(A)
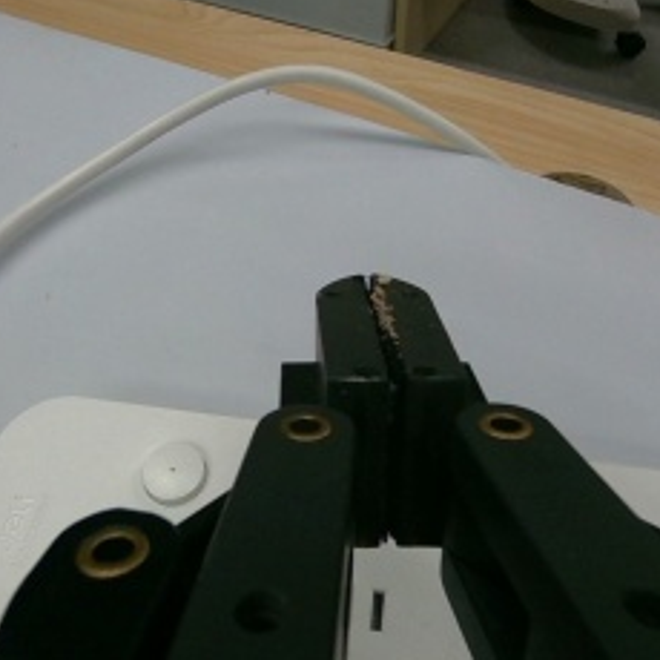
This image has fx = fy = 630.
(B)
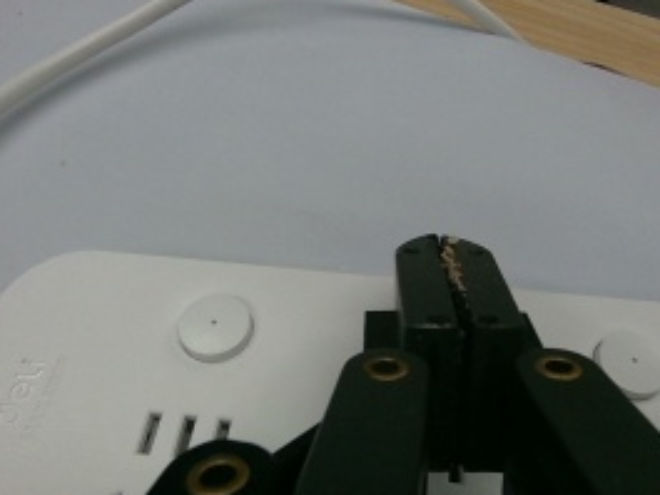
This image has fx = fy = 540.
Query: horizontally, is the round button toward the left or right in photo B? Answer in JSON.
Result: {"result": "left"}
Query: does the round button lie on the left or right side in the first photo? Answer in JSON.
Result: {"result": "left"}
